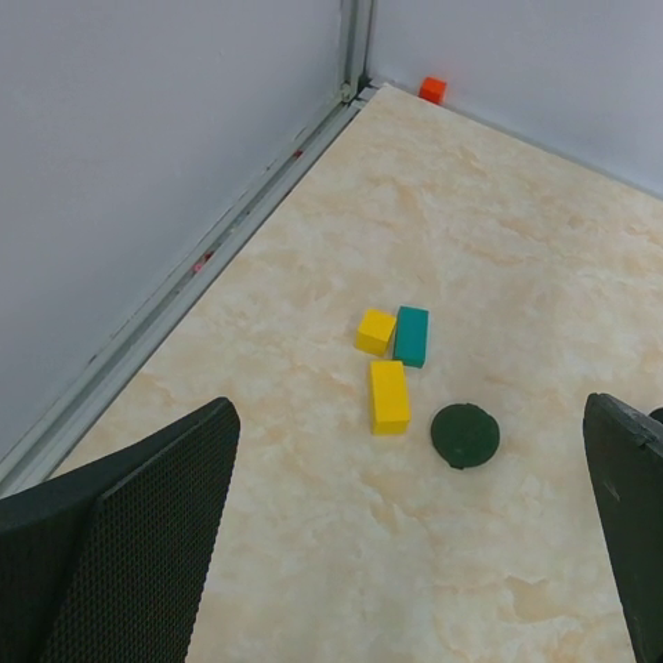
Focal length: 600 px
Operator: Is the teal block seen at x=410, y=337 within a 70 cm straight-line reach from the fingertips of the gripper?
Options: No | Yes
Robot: Yes
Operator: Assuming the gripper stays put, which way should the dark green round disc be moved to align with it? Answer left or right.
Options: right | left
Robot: left
